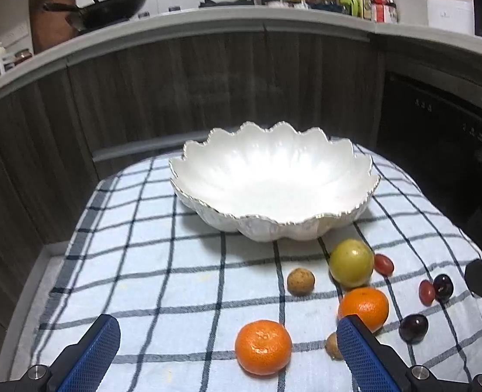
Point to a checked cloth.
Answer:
[167,287]

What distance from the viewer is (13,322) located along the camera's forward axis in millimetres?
590

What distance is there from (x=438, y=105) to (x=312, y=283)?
0.642 meters

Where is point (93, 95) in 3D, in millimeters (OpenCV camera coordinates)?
(-438, -324, 686)

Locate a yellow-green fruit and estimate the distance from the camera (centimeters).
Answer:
[350,264], 23.4 centimeters

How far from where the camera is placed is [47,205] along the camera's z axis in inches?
32.88

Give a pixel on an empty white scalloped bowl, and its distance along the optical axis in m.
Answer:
(271, 181), 0.431 m

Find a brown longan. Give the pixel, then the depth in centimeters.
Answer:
(299,281), 23.8 centimeters

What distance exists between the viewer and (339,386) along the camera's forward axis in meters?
0.160

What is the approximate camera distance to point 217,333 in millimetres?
212

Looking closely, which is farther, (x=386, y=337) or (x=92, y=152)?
(x=92, y=152)

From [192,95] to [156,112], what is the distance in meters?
0.122

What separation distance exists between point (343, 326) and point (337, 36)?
0.871 metres

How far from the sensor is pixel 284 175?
44.6 cm

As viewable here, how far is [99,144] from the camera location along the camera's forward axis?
0.770 meters

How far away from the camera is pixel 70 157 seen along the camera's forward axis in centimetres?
76.6

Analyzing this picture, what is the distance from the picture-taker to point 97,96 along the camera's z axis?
2.266ft

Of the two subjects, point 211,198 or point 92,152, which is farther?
point 92,152

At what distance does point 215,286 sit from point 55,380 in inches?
8.49

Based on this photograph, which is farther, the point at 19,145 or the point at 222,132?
the point at 19,145

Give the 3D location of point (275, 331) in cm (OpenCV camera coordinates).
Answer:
(2.7, 9.9, 17.8)
